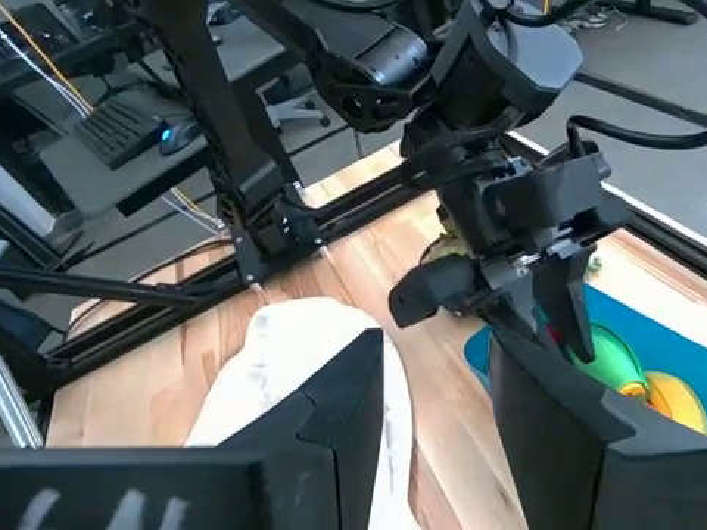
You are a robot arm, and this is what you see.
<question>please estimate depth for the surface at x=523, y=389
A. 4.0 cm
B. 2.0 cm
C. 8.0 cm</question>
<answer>C</answer>
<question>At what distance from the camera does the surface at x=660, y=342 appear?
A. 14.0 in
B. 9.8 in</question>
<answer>A</answer>
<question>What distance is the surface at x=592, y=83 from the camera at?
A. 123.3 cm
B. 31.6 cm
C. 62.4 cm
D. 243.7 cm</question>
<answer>D</answer>
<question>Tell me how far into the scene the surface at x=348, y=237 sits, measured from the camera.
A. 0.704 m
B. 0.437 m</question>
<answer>A</answer>
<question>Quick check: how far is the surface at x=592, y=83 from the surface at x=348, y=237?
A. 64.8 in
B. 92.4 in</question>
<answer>B</answer>
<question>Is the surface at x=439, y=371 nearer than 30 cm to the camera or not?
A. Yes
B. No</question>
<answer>B</answer>
